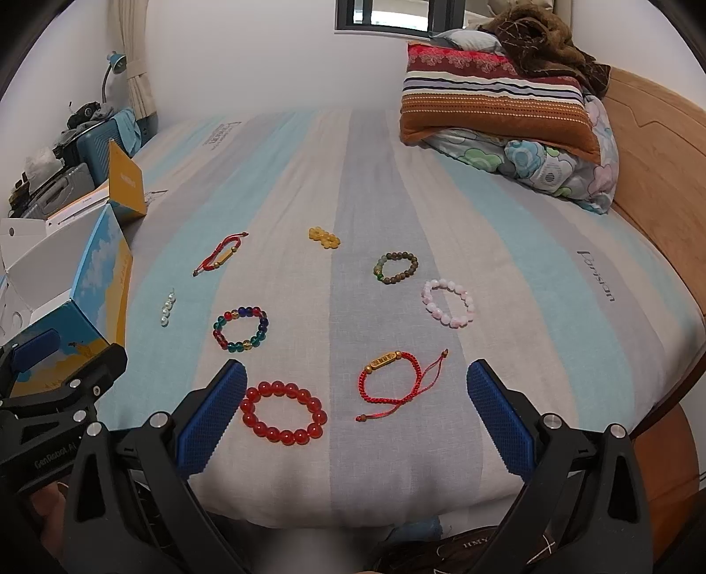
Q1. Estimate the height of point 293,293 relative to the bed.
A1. Its height is 0.0 cm.

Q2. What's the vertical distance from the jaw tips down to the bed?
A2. The tips are 13.3 cm up.

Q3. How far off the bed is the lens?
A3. The camera is at 25.2 cm.

